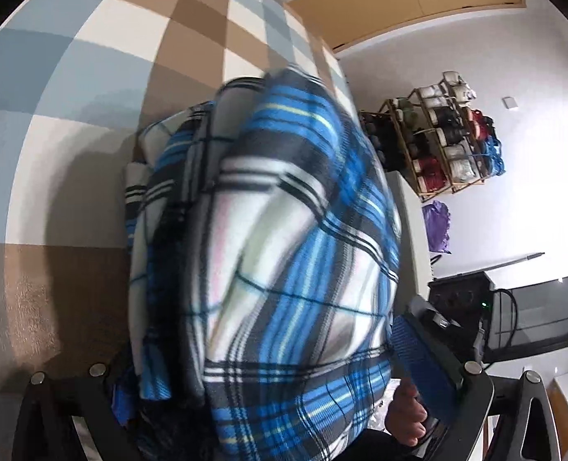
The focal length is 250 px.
Say whether the surface at x=410, y=85 sits closer to the lens than the surface at x=442, y=171 does. Reply YES or NO.
=> NO
Let me know the depth of the surface at x=422, y=129. I need it in m.
=> 1.24
How far from the camera would you say the surface at x=463, y=142 is in m?
=> 1.05
What's the z-distance of the surface at x=300, y=65 from the camera in m?
=> 0.37
How much depth separates the surface at x=389, y=126 from the surface at x=379, y=91 in m?
=> 0.21
How far from the surface at x=379, y=91 is the surface at x=300, y=65 in m?
=> 1.59
